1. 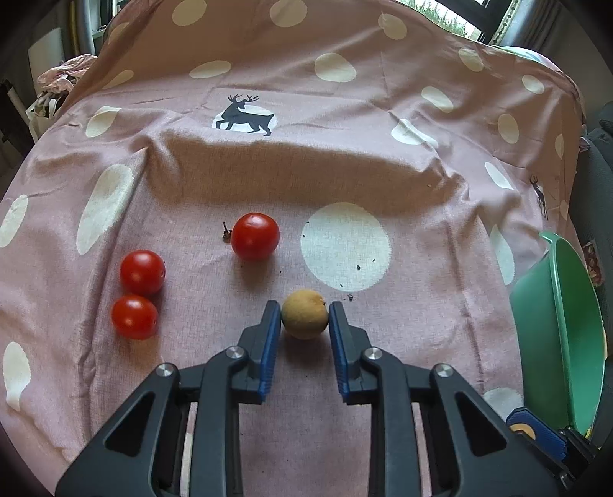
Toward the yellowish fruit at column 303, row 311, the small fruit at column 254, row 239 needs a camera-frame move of 2.7 cm right, 3.6 cm down and 1.6 cm back.
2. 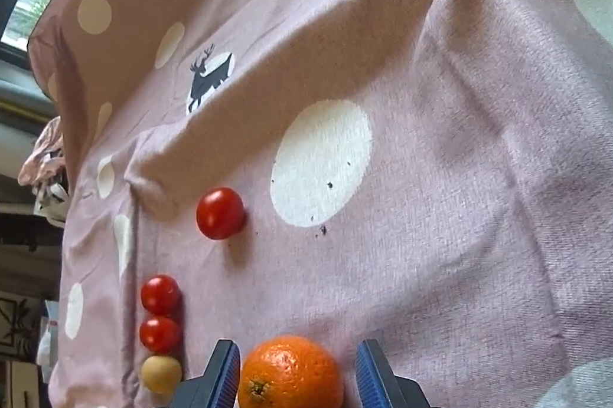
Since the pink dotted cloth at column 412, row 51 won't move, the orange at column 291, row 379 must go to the right in the image to meet it.
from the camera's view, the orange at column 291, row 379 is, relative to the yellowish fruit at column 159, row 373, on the right.
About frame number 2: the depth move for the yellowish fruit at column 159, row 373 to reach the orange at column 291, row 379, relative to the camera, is closer
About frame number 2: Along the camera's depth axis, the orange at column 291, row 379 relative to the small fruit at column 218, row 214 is closer.
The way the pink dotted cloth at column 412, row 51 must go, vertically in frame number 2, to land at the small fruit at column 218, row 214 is down.
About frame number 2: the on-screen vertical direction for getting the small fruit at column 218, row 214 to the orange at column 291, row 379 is down
